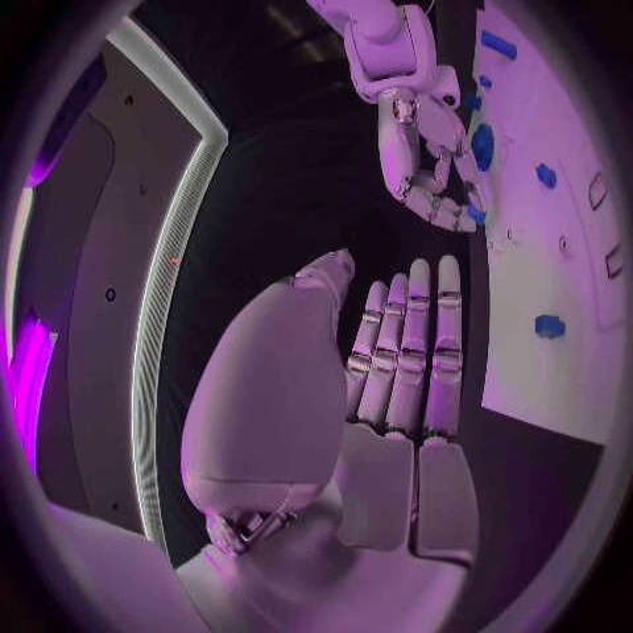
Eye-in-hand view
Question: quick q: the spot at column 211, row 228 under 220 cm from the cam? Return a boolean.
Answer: true

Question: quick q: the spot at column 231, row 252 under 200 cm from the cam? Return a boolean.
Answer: true

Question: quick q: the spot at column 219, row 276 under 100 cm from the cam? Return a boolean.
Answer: true

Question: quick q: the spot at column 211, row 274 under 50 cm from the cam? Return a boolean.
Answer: false

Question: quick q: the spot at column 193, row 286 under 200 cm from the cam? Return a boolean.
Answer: true

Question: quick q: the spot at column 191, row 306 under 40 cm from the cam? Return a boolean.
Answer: false

